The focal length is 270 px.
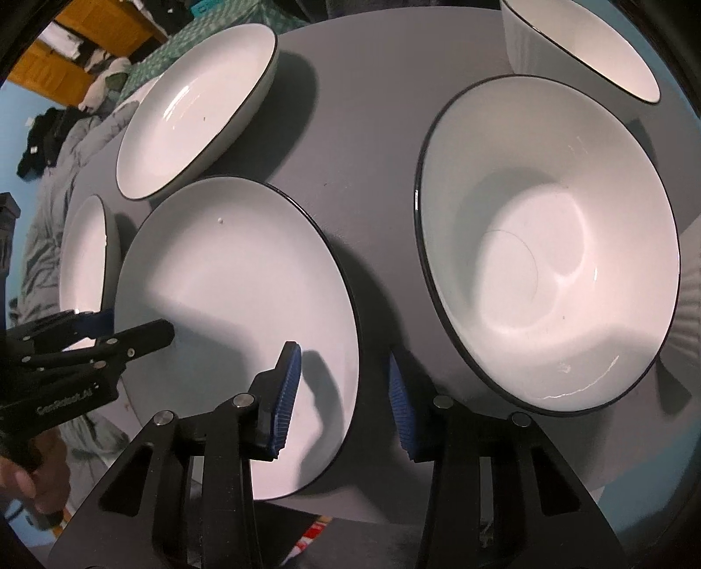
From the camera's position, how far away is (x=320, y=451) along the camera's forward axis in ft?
0.359

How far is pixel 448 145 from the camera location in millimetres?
80

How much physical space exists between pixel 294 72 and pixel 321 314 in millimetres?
166

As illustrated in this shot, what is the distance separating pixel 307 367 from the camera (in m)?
0.120

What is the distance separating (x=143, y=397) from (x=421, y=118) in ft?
0.783

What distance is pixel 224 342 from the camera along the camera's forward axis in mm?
138

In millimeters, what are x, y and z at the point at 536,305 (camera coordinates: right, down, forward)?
(80, 9, 89)

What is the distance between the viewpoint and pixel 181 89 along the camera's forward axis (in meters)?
0.179

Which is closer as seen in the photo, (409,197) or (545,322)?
(545,322)

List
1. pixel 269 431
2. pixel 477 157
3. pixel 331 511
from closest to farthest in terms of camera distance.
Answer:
pixel 269 431 < pixel 477 157 < pixel 331 511

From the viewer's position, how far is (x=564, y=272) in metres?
0.085

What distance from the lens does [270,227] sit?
4.93 inches

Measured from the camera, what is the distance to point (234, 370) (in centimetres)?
13.5

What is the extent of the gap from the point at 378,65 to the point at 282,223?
0.121m

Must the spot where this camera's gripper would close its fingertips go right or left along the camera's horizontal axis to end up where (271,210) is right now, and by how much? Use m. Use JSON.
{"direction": "left", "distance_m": 0.033}

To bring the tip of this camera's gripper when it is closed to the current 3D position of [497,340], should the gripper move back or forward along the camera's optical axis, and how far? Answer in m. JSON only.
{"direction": "back", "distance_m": 0.040}

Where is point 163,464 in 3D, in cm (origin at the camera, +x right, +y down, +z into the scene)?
(-4.5, 4.5, 4.6)

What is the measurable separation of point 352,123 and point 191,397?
188 mm

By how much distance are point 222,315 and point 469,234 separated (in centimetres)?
12.9

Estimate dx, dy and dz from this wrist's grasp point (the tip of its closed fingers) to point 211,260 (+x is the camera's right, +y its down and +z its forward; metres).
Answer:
(-0.076, -0.050, 0.015)

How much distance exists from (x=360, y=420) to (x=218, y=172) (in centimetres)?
16.8

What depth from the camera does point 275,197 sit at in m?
0.115

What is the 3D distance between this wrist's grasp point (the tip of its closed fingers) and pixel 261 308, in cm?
4.8

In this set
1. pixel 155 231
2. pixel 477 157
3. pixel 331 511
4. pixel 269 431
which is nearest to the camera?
pixel 269 431

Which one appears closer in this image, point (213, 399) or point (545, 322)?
point (545, 322)

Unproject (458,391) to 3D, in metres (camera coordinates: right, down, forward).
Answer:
(0.052, 0.048, 0.105)

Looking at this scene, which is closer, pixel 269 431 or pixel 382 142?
pixel 269 431
